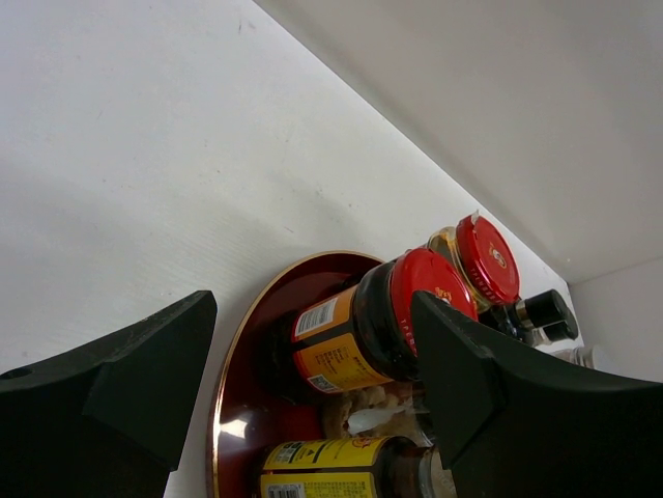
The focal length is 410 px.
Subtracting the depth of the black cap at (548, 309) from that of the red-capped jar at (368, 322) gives -0.101m.
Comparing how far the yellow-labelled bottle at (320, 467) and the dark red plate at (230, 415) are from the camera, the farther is the dark red plate.
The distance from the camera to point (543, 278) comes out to 0.767m.
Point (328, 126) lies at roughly 0.460m from the camera.
